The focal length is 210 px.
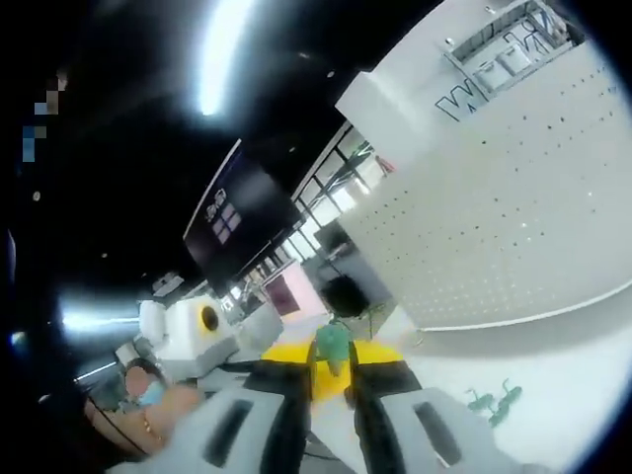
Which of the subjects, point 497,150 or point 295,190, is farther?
point 295,190

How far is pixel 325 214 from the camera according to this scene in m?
5.286

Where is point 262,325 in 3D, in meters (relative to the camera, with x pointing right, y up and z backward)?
(-1.252, -1.552, -3.549)

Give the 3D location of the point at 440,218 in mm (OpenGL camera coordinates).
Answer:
(178, 38, -299)

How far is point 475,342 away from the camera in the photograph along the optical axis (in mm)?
316

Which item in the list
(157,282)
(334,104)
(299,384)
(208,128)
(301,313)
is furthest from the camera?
(157,282)

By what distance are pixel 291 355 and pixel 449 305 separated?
406mm

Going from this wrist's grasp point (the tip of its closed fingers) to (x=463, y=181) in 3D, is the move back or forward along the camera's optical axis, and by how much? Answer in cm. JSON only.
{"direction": "forward", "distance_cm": 11.3}

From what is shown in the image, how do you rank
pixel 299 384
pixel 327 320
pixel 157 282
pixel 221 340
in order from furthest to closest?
pixel 157 282 > pixel 327 320 > pixel 221 340 > pixel 299 384

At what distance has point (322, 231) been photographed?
3.104m

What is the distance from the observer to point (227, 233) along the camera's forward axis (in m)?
0.698

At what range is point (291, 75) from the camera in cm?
178.3

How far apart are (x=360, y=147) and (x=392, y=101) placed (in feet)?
4.931

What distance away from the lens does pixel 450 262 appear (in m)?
0.325

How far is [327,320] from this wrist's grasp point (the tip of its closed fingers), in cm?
58.9

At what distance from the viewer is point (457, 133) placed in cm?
21.0

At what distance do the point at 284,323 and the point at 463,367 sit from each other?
2.529 feet

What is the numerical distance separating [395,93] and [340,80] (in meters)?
0.761

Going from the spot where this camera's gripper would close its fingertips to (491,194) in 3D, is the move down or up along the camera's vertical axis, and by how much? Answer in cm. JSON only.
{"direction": "up", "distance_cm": 12.1}

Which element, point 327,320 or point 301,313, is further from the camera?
point 301,313

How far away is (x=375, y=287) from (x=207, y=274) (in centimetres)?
215.8

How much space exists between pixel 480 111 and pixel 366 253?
14.54 inches

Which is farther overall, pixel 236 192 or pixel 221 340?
pixel 236 192

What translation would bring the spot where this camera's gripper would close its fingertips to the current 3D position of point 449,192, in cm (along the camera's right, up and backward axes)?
(16.6, 12.9, -13.8)

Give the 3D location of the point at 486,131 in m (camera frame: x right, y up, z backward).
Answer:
(0.197, 0.139, -0.179)

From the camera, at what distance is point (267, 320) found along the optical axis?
3596 millimetres

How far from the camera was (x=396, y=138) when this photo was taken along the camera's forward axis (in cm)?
239.1
